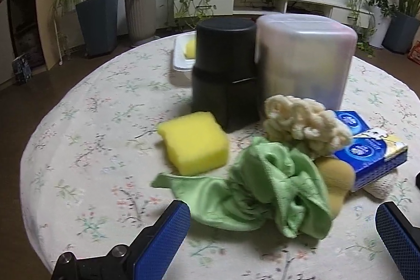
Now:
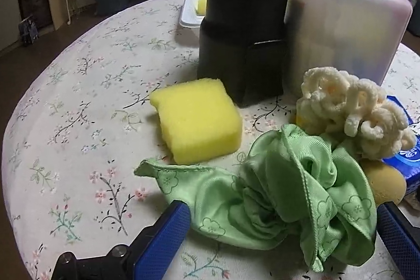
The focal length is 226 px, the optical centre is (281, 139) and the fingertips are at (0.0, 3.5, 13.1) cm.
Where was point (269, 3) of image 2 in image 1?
[242, 50]
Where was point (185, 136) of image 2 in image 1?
[187, 154]
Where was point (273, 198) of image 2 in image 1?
[251, 186]
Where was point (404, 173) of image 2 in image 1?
[355, 166]
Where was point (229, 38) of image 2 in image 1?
[214, 80]
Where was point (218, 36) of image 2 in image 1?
[205, 79]
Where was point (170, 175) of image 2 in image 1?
[179, 183]
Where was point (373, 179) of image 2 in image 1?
[326, 169]
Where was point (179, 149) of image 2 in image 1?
[184, 164]
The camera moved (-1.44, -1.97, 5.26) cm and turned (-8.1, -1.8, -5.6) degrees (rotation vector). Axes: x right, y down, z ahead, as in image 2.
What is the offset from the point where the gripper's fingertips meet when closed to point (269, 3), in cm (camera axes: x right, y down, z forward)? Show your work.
Match in image 1: (242, 50)
Lens distortion: too large to triangulate
Depth: about 14.8 cm
Right of the camera: about -0.9 cm
Down from the camera: about -10.2 cm
Offset = (right, down, depth) - fingertips = (-0.9, -10.2, 14.8) - (0.0, 3.5, 13.1) = (-0.9, -13.7, 1.7) cm
Between the fingers? no
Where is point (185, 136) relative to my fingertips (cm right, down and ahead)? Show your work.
Match in image 1: (187, 154)
Lens distortion: too large to triangulate
Depth: about 13.8 cm
Right of the camera: about -6.3 cm
Down from the camera: about -0.2 cm
Offset = (right, down, depth) - fingertips = (-6.3, -0.2, 13.8) - (0.0, 3.5, 13.1) = (-6.3, -3.7, 0.7) cm
Between the fingers? no
